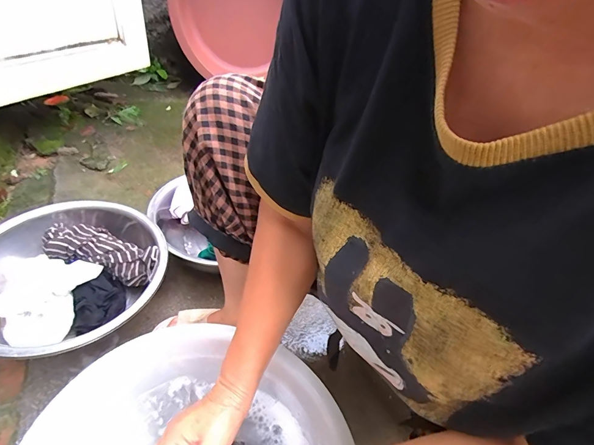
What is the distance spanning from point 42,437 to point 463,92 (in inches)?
22.02

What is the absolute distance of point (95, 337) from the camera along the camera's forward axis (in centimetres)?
55.0

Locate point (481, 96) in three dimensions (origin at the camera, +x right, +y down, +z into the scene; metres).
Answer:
(0.097, -0.067, 0.190)

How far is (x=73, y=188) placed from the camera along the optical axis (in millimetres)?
992

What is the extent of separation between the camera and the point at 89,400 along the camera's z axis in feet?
1.463

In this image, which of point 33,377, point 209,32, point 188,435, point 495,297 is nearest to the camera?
point 495,297

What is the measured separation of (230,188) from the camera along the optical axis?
426 mm

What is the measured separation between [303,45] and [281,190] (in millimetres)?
145

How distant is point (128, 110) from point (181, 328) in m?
1.221

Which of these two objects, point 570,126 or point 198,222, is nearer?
point 570,126

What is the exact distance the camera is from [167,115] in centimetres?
146.3

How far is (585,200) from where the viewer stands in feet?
0.467

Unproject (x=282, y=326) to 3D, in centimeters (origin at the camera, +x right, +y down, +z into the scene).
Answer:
(-1.7, 12.1, 39.7)

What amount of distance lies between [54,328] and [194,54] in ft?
4.390

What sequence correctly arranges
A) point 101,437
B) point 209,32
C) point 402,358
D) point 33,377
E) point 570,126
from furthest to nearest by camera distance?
point 209,32
point 33,377
point 101,437
point 402,358
point 570,126

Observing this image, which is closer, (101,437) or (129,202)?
(101,437)

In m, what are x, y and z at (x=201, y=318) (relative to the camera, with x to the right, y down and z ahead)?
(-0.188, 0.189, 0.661)

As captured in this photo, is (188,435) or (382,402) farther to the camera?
(382,402)

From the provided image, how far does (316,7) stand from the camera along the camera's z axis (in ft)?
0.718

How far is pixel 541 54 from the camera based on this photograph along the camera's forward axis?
0.544ft

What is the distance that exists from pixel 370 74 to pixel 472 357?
17.1 cm

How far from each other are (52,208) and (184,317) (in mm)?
405

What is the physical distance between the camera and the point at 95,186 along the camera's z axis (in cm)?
101.1
